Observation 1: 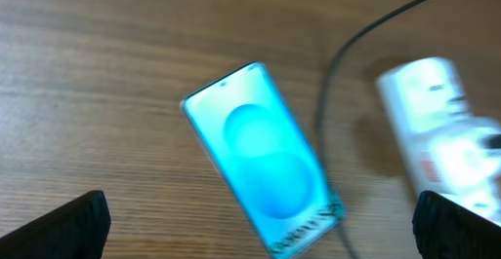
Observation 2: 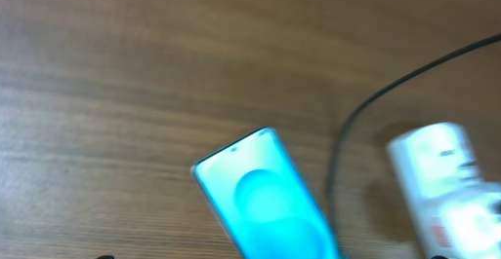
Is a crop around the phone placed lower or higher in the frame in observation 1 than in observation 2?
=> higher
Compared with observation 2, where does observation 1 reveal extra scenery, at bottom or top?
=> bottom
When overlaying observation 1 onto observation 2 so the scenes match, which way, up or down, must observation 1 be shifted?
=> down
